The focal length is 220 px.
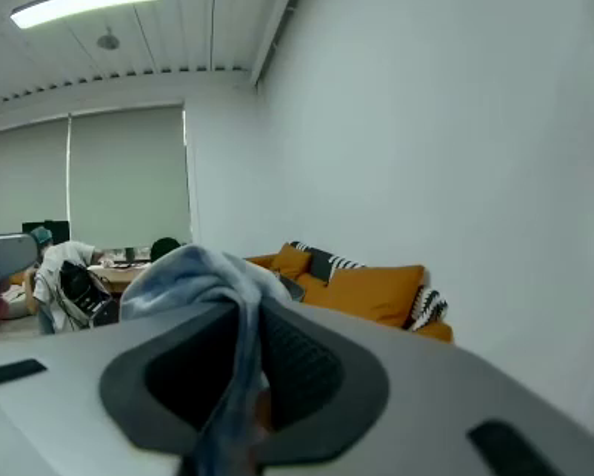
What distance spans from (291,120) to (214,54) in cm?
145.5

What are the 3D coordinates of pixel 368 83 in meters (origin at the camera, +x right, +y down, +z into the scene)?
(0.413, -0.784, 1.008)

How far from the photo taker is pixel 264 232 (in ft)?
9.974

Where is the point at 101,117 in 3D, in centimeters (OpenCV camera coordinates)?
(-275.8, -162.0, 210.2)

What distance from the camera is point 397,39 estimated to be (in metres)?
0.746

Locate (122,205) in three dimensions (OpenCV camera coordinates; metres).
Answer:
(-2.387, -0.359, 2.474)

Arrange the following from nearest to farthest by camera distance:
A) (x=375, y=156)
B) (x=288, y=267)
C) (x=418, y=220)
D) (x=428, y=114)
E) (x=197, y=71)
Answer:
1. (x=428, y=114)
2. (x=418, y=220)
3. (x=375, y=156)
4. (x=288, y=267)
5. (x=197, y=71)

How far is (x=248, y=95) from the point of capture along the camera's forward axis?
2679mm

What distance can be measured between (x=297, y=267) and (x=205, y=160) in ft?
6.246

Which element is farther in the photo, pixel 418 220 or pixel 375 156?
pixel 375 156

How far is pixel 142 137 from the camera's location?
2.399 metres

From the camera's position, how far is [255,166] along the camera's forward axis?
2.865 m

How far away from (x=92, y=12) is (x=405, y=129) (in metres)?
2.721

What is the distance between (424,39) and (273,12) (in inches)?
61.70

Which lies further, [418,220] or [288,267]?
[288,267]

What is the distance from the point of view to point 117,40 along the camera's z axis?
1.030 metres

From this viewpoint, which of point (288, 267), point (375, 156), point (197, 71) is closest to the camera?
point (375, 156)

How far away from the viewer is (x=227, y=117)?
2.642 metres

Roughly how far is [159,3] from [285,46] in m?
1.340

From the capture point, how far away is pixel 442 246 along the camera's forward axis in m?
0.857

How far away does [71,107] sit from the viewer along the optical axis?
5.853 ft

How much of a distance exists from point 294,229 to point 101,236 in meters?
2.697

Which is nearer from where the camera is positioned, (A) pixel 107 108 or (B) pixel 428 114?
(B) pixel 428 114
